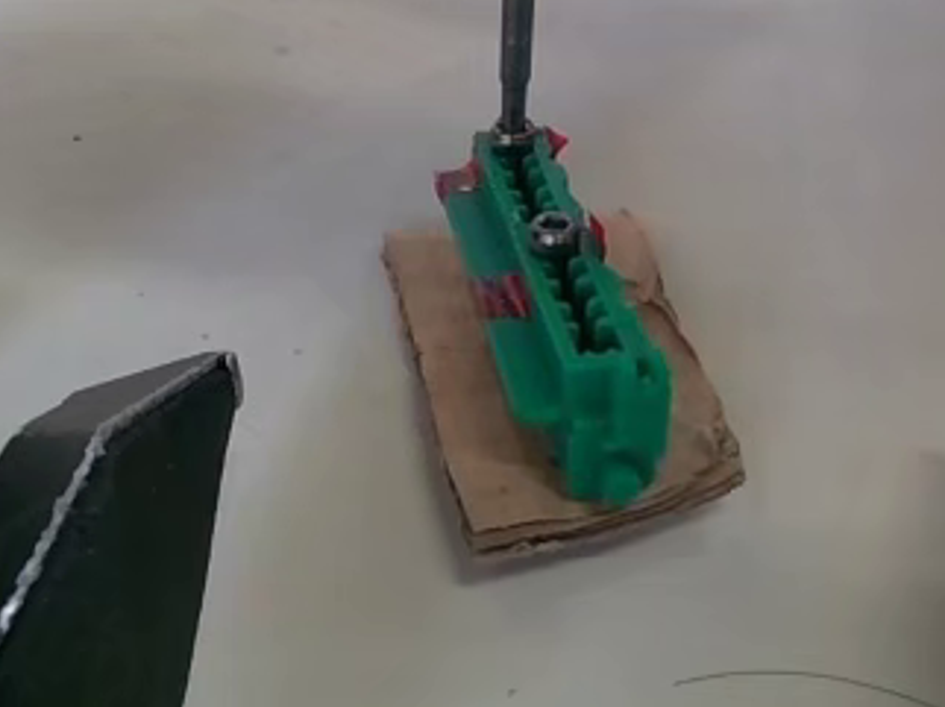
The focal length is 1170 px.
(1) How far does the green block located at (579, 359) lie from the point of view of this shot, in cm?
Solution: Somewhere near 10cm.
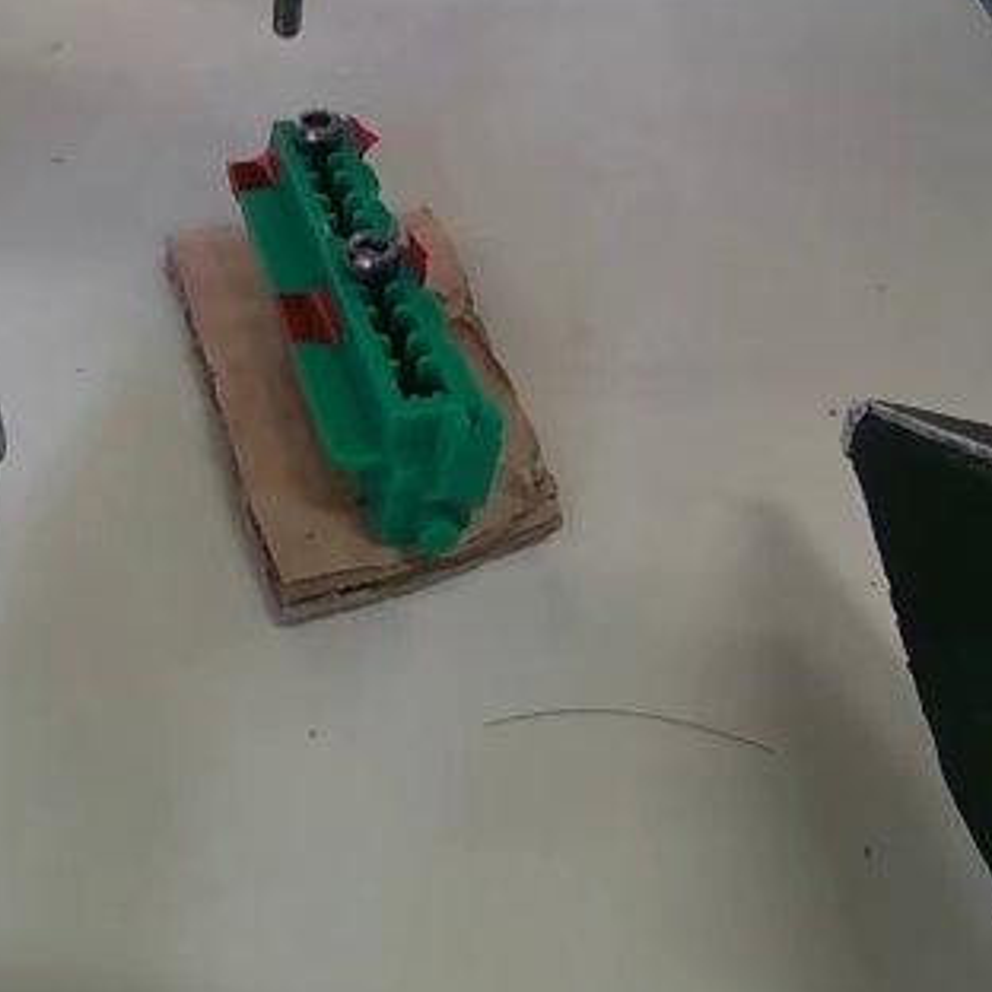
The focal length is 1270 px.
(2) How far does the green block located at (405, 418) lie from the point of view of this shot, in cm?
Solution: Somewhere near 10cm.
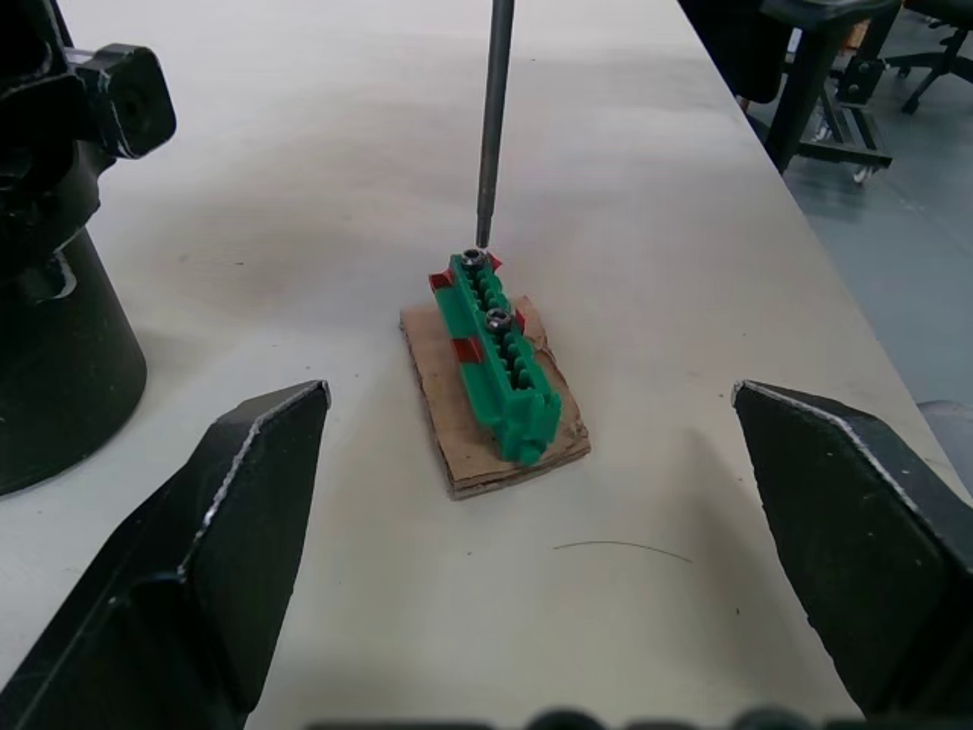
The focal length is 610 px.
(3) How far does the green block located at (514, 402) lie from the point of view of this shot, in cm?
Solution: Somewhere near 10cm.
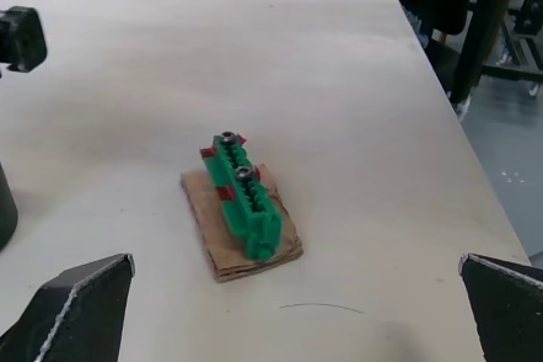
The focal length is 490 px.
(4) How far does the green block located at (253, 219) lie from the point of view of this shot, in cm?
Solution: Somewhere near 13cm.
